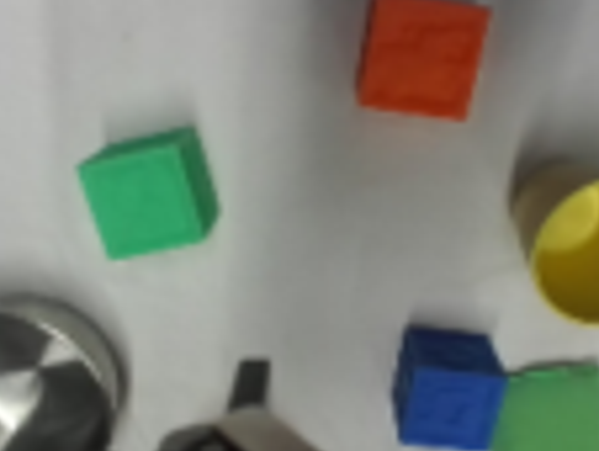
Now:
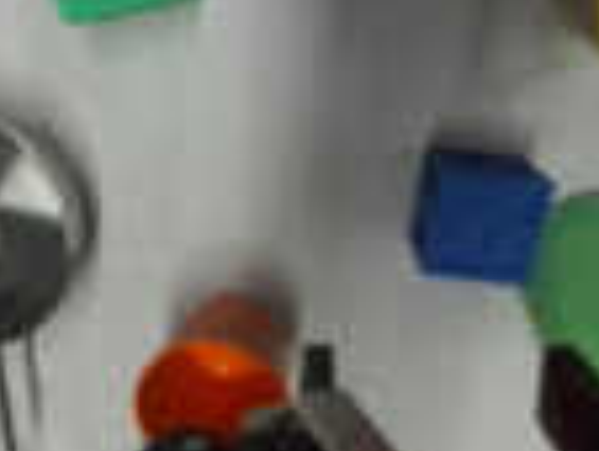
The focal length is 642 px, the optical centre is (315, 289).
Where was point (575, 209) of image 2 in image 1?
[530, 377]
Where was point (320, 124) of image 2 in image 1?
[316, 309]
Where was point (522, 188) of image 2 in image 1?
[481, 379]
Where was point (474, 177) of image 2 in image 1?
[442, 371]
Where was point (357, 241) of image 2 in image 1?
[348, 397]
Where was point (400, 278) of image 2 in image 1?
[384, 426]
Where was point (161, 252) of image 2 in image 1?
[183, 405]
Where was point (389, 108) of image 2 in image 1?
[374, 297]
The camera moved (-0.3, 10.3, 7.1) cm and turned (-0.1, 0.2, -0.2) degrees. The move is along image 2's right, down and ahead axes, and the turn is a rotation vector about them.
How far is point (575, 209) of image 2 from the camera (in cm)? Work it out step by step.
Same point in image 1: (530, 377)
Lens distortion: small
Corrected for the turn = (530, 377) rotated by (0.1, -0.2, 0.2) degrees = (527, 377)
Parallax in y = 377 - 209 = 168 px
Pixels from centre = 377 - 289 = 88 px
Depth = (focal length × move down - pixels from centre × move ahead) / parallax = (642 × 10.3 - 88 × 7.1) / 168 = (6612.6 - 624.8) / 168 = 5987.8 / 168 = 35.6 cm
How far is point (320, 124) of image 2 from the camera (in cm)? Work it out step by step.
Same point in image 1: (316, 309)
Lens distortion: small
Corrected for the turn = (316, 309) rotated by (0.1, -0.2, 0.2) degrees = (314, 308)
Parallax in y = 308 - 124 = 184 px
Pixels from centre = 308 - 289 = 19 px
Depth = (focal length × move down - pixels from centre × move ahead) / parallax = (642 × 10.3 - 19 × 7.1) / 184 = (6612.6 - 134.9) / 184 = 6477.7 / 184 = 35.2 cm
